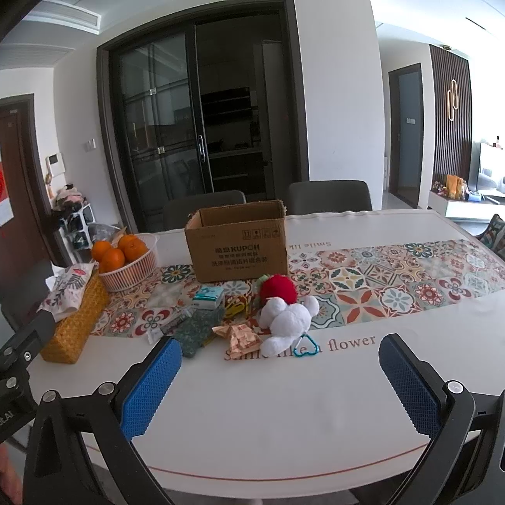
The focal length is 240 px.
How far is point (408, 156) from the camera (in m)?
3.20
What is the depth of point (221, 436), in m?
0.28
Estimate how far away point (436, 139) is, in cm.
211.1
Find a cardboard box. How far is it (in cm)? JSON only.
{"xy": [233, 242], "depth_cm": 53.5}
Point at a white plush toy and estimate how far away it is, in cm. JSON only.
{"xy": [287, 323], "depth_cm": 40.1}
